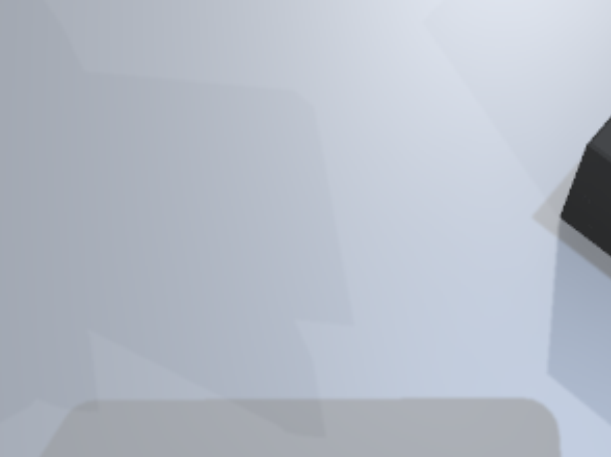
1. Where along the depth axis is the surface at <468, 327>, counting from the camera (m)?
It's about 0.127 m away.
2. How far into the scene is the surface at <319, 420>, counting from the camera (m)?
The surface at <319, 420> sits about 0.127 m away.
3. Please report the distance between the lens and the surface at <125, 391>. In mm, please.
It's about 134 mm away.
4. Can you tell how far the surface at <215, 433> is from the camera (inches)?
Roughly 5.1 in.
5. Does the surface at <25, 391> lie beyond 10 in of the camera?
Nope.
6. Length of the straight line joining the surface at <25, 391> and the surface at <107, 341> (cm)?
roughly 1.5 cm
